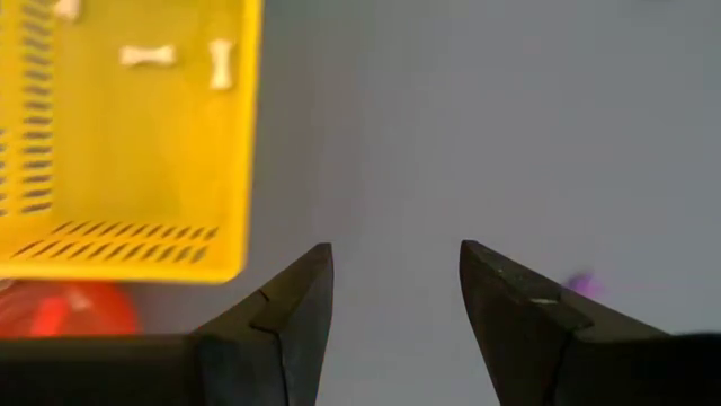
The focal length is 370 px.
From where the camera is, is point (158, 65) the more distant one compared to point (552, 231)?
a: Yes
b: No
b
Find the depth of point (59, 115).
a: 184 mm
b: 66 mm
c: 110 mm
a
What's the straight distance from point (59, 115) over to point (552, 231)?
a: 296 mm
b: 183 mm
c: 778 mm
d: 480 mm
a
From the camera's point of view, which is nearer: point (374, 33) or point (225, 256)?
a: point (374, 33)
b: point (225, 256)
b
